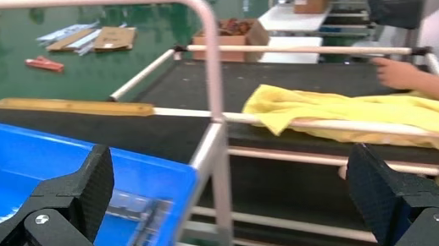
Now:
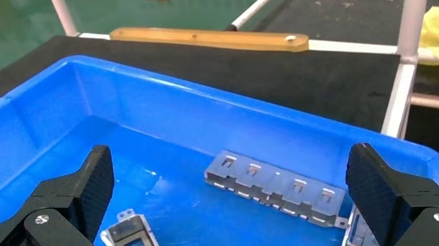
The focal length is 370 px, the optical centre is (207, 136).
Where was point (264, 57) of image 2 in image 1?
[120, 120]
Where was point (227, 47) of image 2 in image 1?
[94, 113]
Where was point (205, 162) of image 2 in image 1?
hidden
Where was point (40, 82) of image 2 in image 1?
out of view
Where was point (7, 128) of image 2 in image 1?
out of view
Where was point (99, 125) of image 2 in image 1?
out of view
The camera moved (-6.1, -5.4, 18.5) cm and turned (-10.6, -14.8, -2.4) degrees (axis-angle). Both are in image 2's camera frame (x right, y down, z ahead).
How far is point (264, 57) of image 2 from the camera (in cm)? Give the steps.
Match in image 1: (120, 120)
Lens distortion: small
Corrected for the turn = (120, 120) rotated by (10.6, 14.8, 2.4) degrees = (219, 49)
Parallax in x = 219 - 264 = -45 px
Pixels from centre = 219 - 207 = 12 px
Depth = (focal length * move right - pixels from centre * move ahead) / parallax = (370 * (-6.1) - 12 * 18.5) / (-45) = (-2257 - 222) / (-45) = -2479 / (-45) = 55.1 cm
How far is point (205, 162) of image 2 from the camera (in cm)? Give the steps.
Match in image 1: hidden, so can't triangulate
Estimated depth: about 35.6 cm
